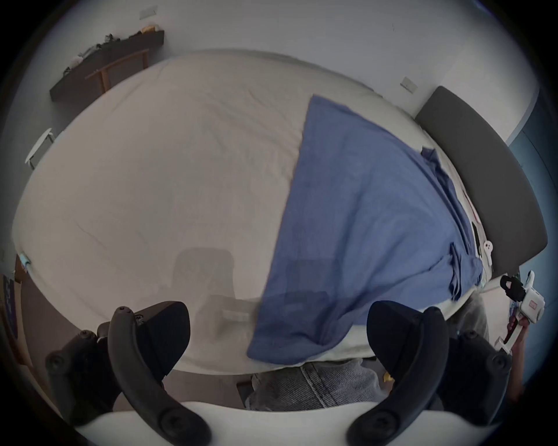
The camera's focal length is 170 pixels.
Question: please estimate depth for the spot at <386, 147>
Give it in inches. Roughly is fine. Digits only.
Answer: 13

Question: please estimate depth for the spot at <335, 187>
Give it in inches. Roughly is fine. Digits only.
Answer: 9

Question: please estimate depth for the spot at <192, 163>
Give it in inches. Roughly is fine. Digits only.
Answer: 7

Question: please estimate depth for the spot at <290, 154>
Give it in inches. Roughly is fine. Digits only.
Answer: 9

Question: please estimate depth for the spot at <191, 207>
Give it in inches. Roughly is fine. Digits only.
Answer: 6

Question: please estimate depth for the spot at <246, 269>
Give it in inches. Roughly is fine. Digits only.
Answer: 6

